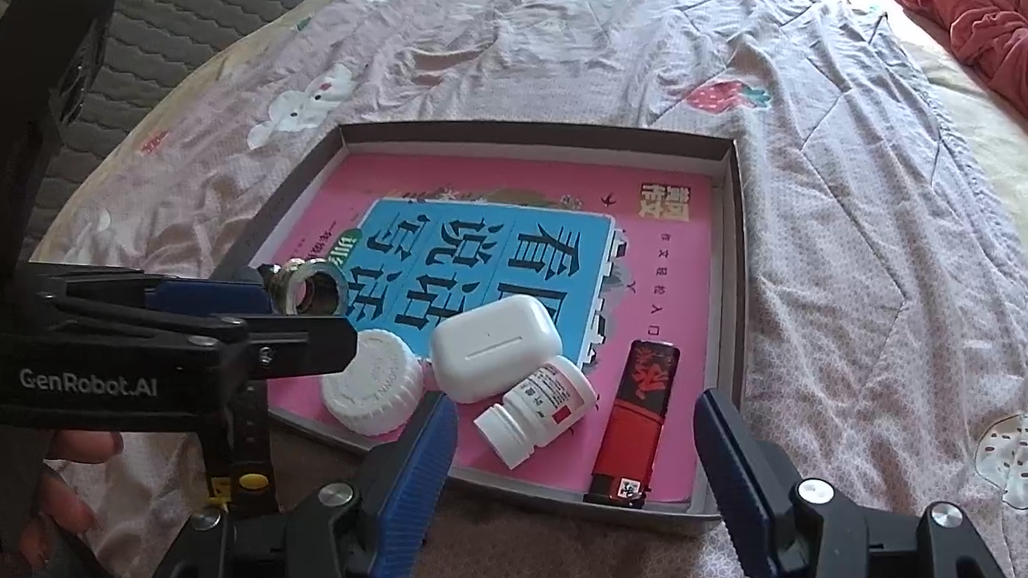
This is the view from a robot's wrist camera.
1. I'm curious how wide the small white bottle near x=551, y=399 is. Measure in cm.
Approximately 2.6 cm.
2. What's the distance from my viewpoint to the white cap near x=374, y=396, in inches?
Approximately 7.7 in.
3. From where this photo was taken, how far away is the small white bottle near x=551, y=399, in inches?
Approximately 7.2 in.
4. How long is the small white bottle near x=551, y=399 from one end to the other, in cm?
Approximately 4.6 cm.
